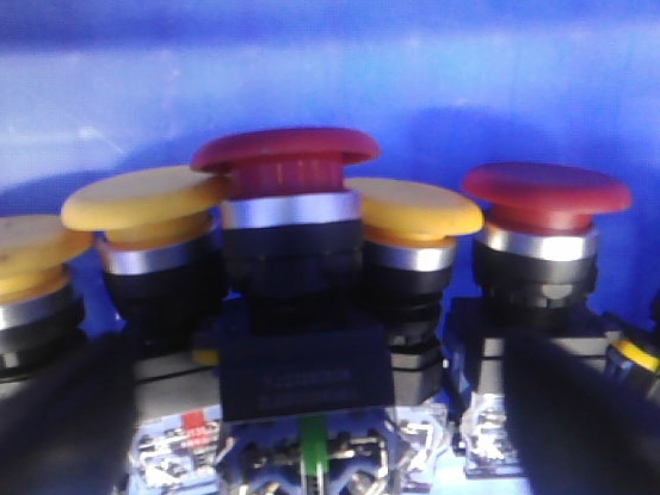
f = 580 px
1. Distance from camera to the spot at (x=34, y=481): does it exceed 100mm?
No.
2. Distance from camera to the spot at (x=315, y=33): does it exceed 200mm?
No.
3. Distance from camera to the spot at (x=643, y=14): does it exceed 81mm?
Yes.
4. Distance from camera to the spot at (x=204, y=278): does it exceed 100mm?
Yes.
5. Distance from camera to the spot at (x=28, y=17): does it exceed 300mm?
No.
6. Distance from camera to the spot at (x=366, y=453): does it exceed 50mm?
Yes.
